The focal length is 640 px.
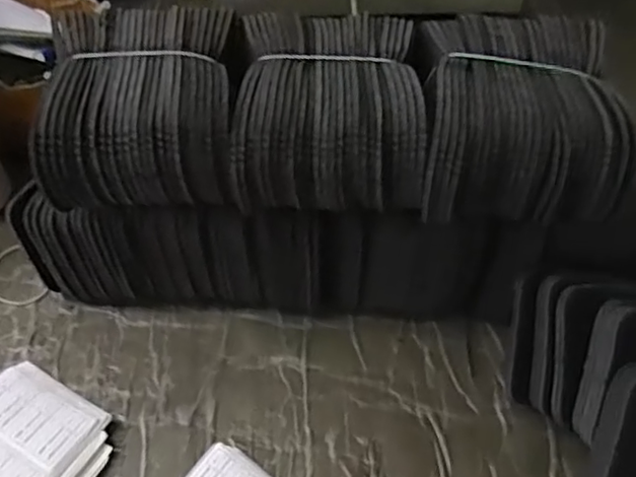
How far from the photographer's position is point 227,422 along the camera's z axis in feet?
1.403

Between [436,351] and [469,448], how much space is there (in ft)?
0.239

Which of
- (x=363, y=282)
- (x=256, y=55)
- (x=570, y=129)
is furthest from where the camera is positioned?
(x=363, y=282)

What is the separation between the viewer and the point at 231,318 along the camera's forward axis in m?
0.480

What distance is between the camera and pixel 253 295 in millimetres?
472

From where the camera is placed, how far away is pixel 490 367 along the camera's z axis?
45.5 cm

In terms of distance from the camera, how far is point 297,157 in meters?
0.370

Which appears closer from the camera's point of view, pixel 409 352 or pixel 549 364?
pixel 549 364

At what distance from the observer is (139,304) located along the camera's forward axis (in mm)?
483

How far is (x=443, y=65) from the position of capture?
0.394m

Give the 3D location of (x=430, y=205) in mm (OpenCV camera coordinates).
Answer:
(66, -19, 377)

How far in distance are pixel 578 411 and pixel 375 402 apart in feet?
0.428

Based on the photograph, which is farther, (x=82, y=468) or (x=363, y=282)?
(x=363, y=282)

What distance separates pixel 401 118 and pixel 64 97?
19.4 centimetres

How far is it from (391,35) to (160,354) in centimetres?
27.3

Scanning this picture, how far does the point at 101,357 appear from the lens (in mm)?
455

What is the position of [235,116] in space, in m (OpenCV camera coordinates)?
(-0.047, -0.070, 0.369)

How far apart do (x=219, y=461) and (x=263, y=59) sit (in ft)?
0.848

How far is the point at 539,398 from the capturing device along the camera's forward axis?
41.7cm

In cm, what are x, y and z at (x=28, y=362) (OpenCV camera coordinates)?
(-20.4, 8.8, 44.6)

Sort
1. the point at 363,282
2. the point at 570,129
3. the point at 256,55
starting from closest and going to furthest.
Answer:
the point at 570,129 → the point at 256,55 → the point at 363,282

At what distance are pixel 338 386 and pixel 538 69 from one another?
0.803ft

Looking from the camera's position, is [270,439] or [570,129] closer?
[570,129]
